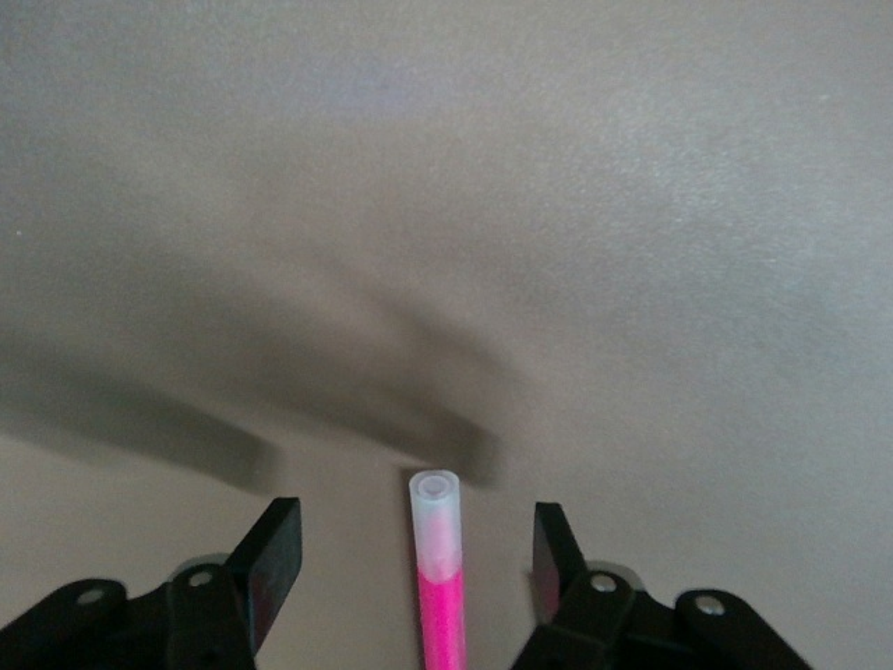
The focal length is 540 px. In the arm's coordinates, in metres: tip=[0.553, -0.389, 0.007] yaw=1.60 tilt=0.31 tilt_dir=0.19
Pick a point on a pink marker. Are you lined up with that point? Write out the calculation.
Pink marker: pixel (440, 557)
Going straight down, the gripper lands at: (416, 530)
Offset right in the image ≈ 0.007 m
Offset up in the image ≈ -0.010 m
Image right, in the arm's axes = (cos(yaw), sin(yaw)) = (cos(1.60), sin(1.60)) = (-0.029, 1.000)
Image up, in the arm's axes = (-sin(yaw), cos(yaw)) = (-1.000, -0.029)
Move = offset right · image right + offset up · image up = 0.007 · (-0.029, 1.000) + (-0.010) · (-1.000, -0.029) = (0.010, 0.007) m
New position = tip + move = (0.553, -0.389) + (0.010, 0.007) = (0.563, -0.382) m
Length of the move = √(0.010² + 0.007²) = 0.012 m
Lined up (within 0.02 m)? 0.012 < 0.02, so yes
